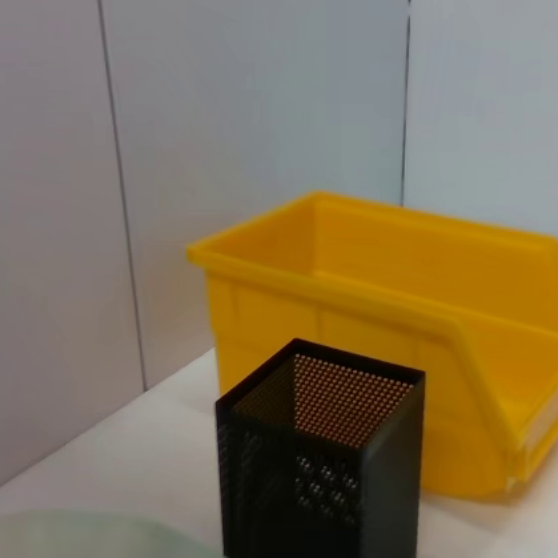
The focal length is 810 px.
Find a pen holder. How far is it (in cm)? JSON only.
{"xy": [320, 489], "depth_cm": 33.4}
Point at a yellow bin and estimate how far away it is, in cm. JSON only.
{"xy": [433, 341], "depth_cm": 40.8}
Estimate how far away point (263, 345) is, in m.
0.48
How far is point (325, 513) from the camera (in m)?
0.34
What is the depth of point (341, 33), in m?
0.67
